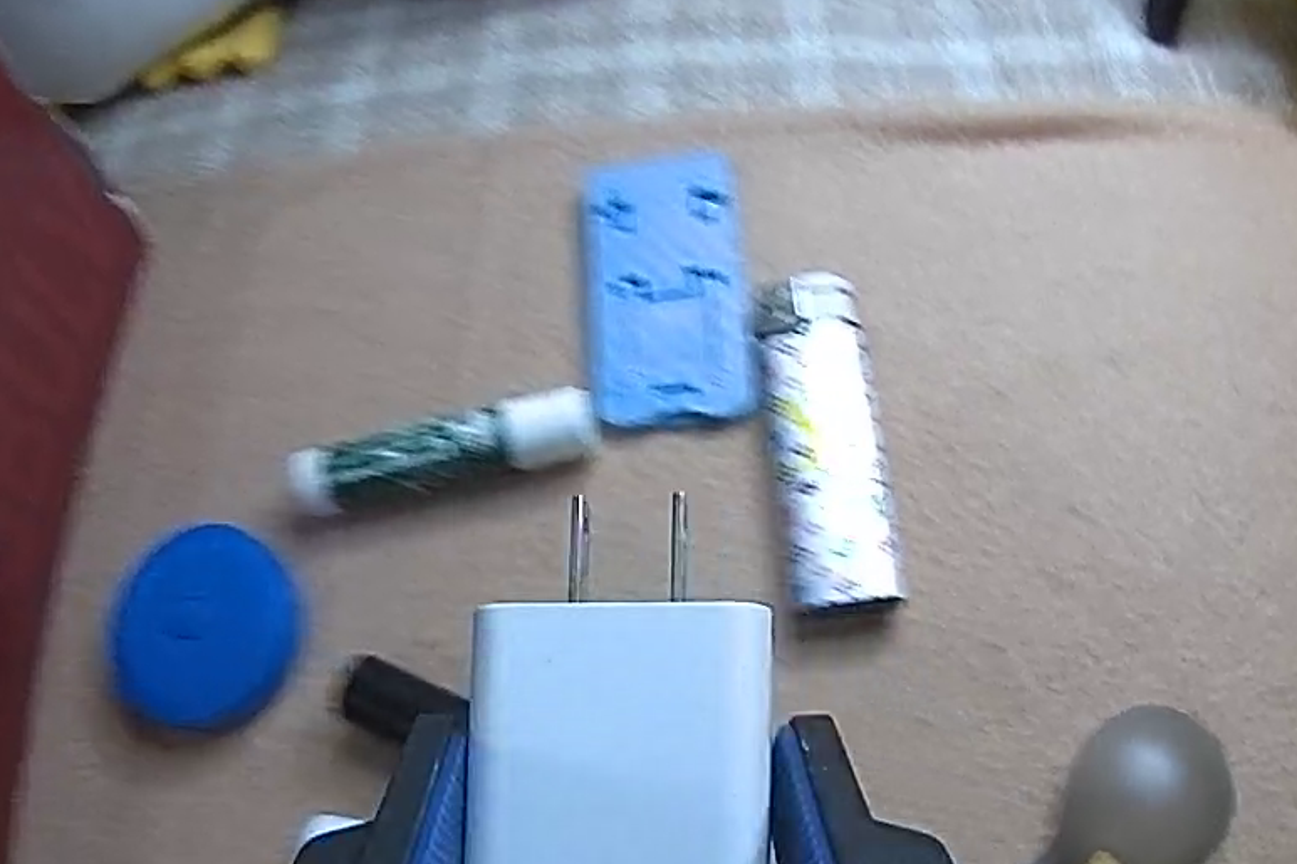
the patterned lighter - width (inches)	1.0
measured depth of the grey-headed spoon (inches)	7.1
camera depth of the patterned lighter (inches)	8.7
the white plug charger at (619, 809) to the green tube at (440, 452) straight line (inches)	5.4
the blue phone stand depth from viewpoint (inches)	9.9
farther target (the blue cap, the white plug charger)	blue cap
